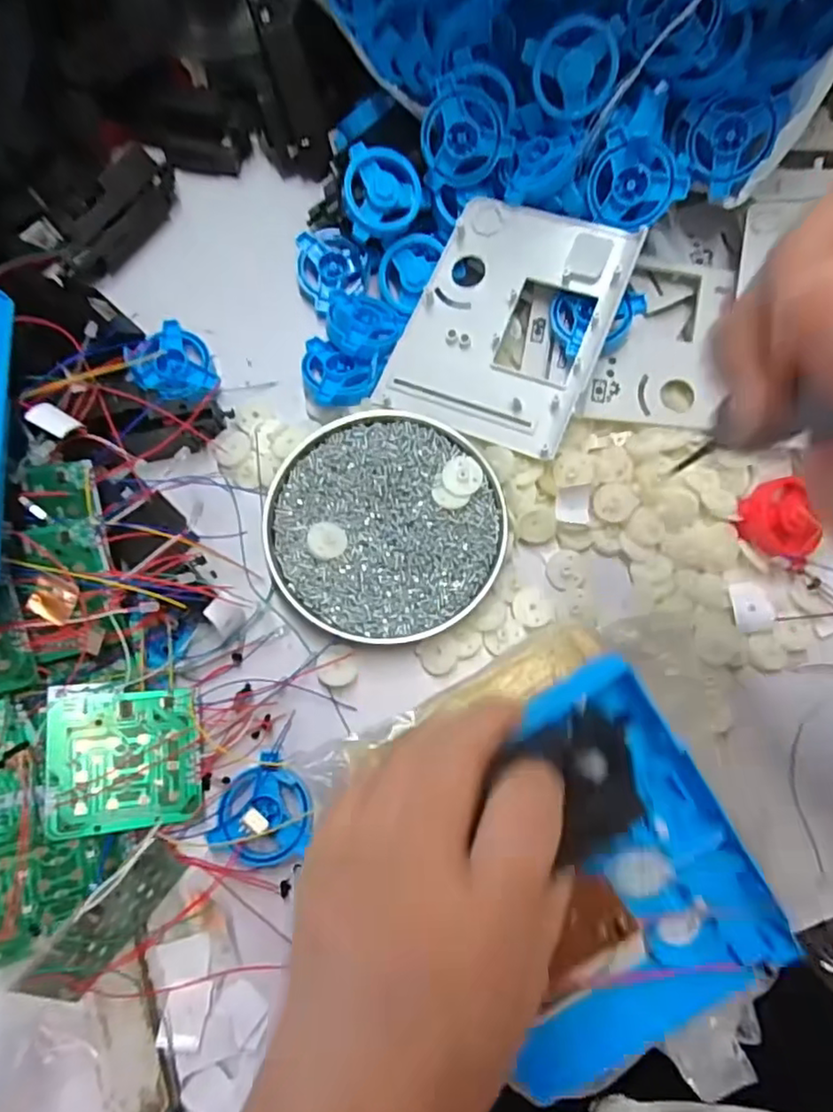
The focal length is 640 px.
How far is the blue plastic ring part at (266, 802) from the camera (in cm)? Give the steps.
Opposite edges: (263, 752), (263, 868)
Physical span ~ 6.1 cm
Span in pixels = 868 - 752 = 116 px
Distance = focal length * physical span / span in pixels = 640 * 6.1 / 116 = 33.7 cm
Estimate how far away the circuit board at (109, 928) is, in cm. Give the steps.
Opposite edges: (174, 846), (30, 995)
Physical span ~ 9.4 cm
Span in pixels = sqrt((174 - 30)**2 + (995 - 846)**2) = 207 px
Distance = focal length * physical span / span in pixels = 640 * 9.4 / 207 = 29.1 cm
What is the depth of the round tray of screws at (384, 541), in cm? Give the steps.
Opposite edges: (262, 527), (508, 527)
Physical span ~ 14.4 cm
Span in pixels = 508 - 262 = 246 px
Distance = focal length * physical span / span in pixels = 640 * 14.4 / 246 = 37.5 cm
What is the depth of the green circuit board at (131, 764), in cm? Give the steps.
Opposite edges: (44, 764), (201, 764)
Physical span ~ 8.1 cm
Span in pixels = 201 - 44 = 157 px
Distance = focal length * physical span / span in pixels = 640 * 8.1 / 157 = 33.0 cm
